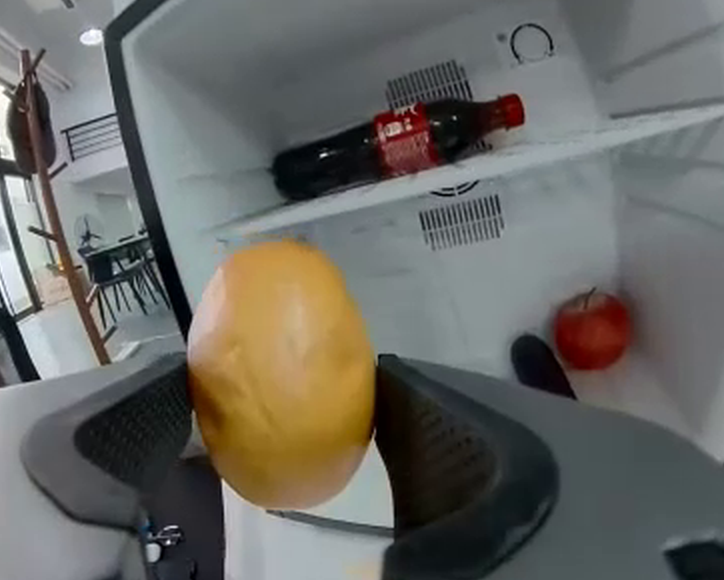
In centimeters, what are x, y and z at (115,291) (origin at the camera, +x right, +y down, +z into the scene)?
(-250.8, 15.2, 252.1)

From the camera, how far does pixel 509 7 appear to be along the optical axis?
0.22 m

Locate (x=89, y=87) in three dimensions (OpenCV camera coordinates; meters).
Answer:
(-4.948, -3.534, 3.222)

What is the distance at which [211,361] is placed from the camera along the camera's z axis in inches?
3.06

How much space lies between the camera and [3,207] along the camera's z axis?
2.40 m

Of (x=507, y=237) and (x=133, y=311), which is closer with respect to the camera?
(x=507, y=237)

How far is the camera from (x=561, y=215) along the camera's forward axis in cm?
30.6

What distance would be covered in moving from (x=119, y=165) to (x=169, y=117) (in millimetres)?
6244

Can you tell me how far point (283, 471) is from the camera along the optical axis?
8.2cm

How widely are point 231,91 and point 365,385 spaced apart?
0.879 ft

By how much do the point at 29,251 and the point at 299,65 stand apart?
5.85 meters

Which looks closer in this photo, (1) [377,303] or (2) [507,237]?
(2) [507,237]

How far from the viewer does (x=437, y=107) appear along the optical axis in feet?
0.75

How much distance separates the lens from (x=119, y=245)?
253.6 cm

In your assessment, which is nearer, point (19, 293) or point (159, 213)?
point (159, 213)

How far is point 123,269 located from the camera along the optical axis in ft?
8.44

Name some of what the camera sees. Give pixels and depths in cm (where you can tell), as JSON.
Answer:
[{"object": "dark cola bottle", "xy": [393, 143], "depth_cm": 23.5}, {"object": "round red fruit", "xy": [591, 333]}]

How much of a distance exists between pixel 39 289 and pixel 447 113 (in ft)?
18.79
